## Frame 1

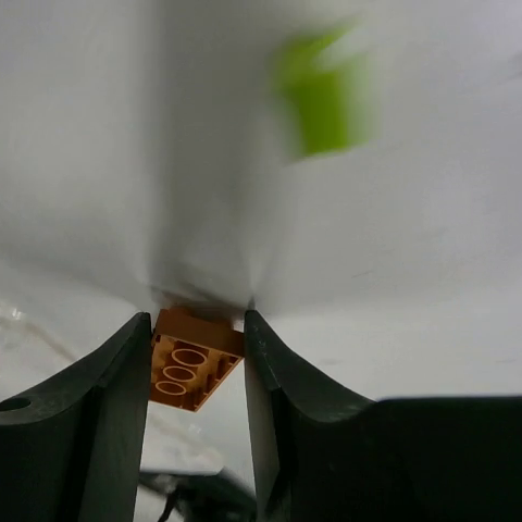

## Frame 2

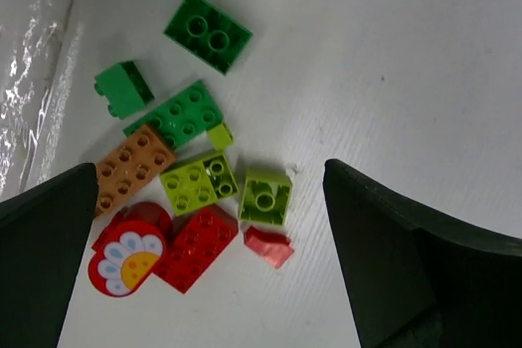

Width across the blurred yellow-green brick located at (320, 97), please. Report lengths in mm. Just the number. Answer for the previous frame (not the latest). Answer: 16
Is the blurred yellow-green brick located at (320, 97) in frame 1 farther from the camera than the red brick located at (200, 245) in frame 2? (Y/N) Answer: N
